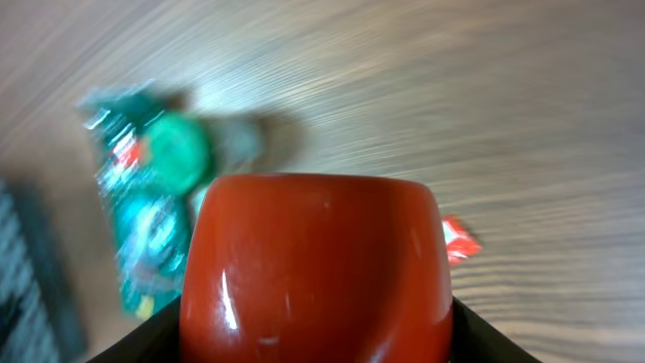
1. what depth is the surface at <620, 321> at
Depth: 9.3 in.
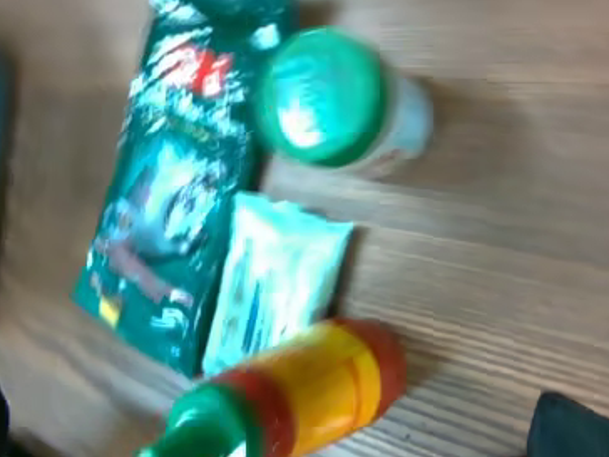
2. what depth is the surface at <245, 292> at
Depth: 13.8 in.
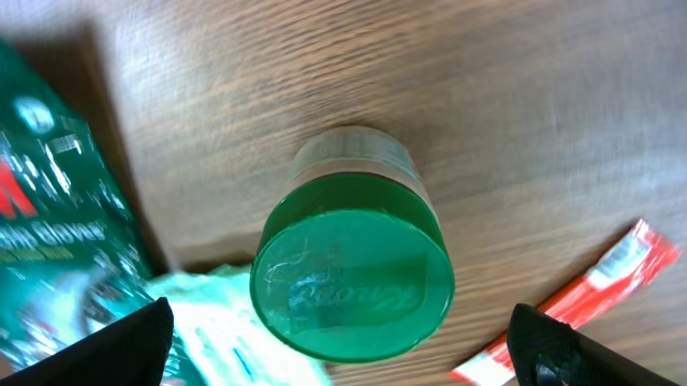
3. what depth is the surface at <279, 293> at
Depth: 4.1 in.
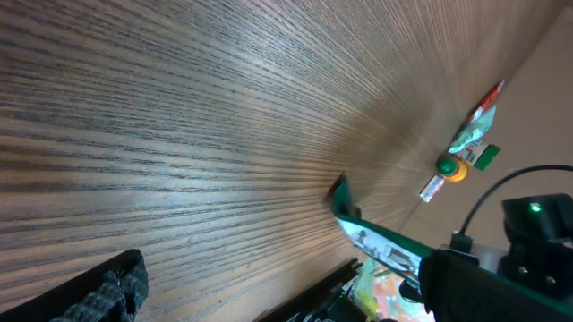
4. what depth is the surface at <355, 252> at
Depth: 21.5 in.
